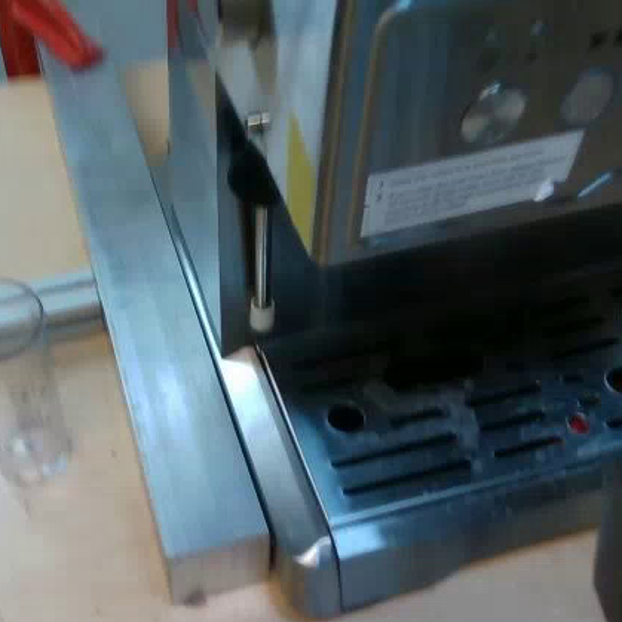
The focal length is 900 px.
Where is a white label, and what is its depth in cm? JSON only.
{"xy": [471, 183], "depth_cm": 27.5}
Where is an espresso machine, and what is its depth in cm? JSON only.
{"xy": [422, 189], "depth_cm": 27.1}
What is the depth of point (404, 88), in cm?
24.0
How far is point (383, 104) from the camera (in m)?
0.242
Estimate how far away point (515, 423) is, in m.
0.454
